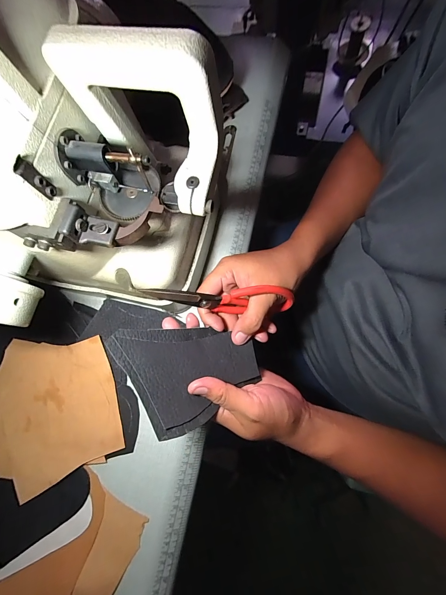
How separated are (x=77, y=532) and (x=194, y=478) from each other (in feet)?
0.490

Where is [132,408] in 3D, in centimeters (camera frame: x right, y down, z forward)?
(-12.2, 15.0, 37.3)

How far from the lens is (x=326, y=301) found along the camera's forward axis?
38.4 centimetres

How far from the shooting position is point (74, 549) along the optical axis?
33.1 cm

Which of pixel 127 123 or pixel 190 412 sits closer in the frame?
pixel 127 123

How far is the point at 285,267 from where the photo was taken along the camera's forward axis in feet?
1.050

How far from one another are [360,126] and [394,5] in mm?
1185

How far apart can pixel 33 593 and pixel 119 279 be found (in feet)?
1.206

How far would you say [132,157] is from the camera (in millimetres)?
196

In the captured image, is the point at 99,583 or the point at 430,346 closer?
the point at 430,346

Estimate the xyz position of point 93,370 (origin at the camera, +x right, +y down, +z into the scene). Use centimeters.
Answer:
(-17.5, 9.9, 37.7)

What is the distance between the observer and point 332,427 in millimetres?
307

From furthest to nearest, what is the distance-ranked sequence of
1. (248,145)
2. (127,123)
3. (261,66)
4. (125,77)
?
1. (261,66)
2. (248,145)
3. (127,123)
4. (125,77)

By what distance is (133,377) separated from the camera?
0.261 m

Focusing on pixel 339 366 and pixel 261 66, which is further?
pixel 261 66

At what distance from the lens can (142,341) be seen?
27.9 centimetres

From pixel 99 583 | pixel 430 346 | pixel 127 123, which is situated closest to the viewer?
pixel 127 123

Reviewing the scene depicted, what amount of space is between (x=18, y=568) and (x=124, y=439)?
17.2 centimetres

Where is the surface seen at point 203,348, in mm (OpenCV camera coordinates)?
(-22, 57, 310)

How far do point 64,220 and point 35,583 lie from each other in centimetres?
41.0

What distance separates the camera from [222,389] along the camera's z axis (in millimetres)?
270

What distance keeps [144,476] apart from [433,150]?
46.6cm

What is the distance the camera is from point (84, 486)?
354 millimetres
